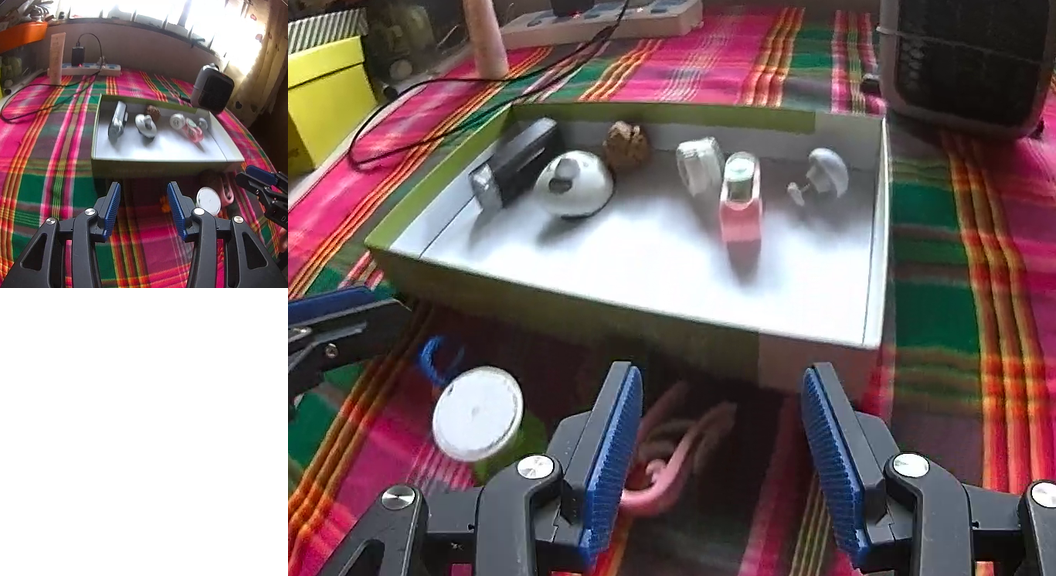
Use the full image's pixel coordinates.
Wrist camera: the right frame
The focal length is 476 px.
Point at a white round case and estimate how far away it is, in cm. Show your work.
Pixel: (699, 164)
Edge pixels: (696, 140), (708, 204)
Apparent size = √((708 − 696)² + (204 − 140)²) = 65 px
Physical size ≈ 3.5 cm
Distance = focal length × physical size / apparent size = 476 × 3.5 / 65 = 25.6 cm
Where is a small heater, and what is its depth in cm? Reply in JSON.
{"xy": [972, 35], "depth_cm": 23.2}
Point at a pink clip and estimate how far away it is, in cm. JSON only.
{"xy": [678, 453], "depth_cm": 13.6}
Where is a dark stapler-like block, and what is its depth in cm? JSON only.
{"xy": [512, 170], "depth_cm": 25.4}
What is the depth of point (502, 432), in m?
0.128
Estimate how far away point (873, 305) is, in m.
0.156
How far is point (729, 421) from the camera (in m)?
0.150
